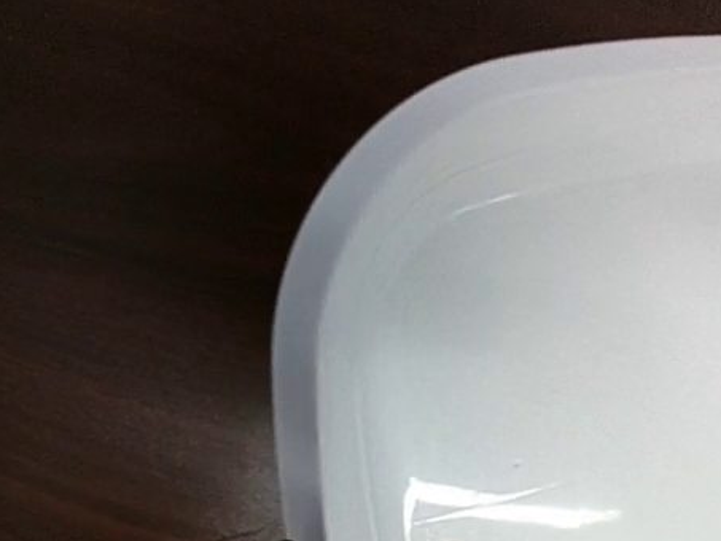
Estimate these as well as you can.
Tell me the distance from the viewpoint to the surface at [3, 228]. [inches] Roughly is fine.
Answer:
6 inches
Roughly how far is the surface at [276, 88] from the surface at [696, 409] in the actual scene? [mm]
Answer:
205 millimeters
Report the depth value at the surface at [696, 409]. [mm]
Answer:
188 millimeters
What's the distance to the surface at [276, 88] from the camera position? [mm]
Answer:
169 millimeters
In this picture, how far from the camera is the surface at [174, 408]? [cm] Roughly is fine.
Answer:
17 centimeters
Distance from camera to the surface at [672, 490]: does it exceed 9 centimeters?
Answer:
yes
